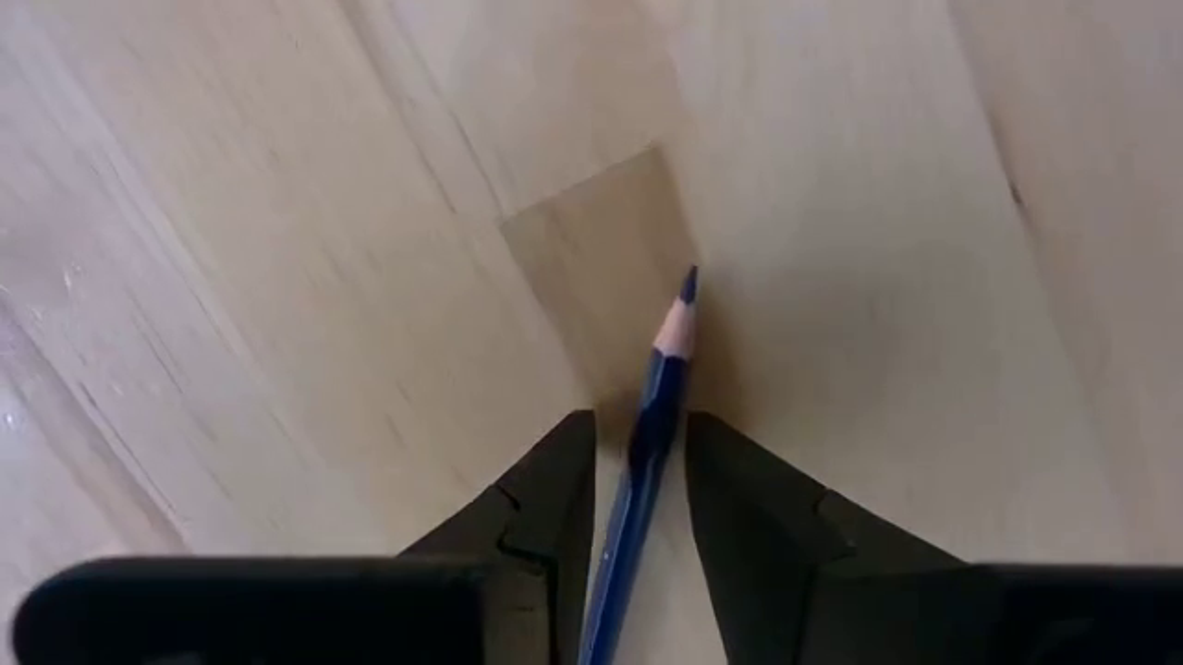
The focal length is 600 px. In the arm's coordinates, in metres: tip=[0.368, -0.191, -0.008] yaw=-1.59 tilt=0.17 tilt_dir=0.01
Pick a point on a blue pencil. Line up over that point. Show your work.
Blue pencil: pixel (651, 399)
Where the gripper would land: (650, 441)
Error right in the picture ≈ 0.000 m
Error up in the picture ≈ 0.008 m
Picture right, in the arm's axes = (cos(yaw), sin(yaw)) = (cos(-1.59), sin(-1.59)) = (-0.019, -1.000)
Picture up, in the arm's axes = (-sin(yaw), cos(yaw)) = (1.000, -0.019)
Move = error right * picture right + error up * picture up = 0.000 * (-0.019, -1.000) + 0.008 * (1.000, -0.019) = (0.008, 0.000) m
Target = tip + move = (0.368, -0.191) + (0.008, 0.000) = (0.376, -0.191) m
Distance to move = sqrt(0.008^2 + 0.000^2) = 0.008 m
Lined up to begin with (within 0.02 m)? 0.008 < 0.02, so yes
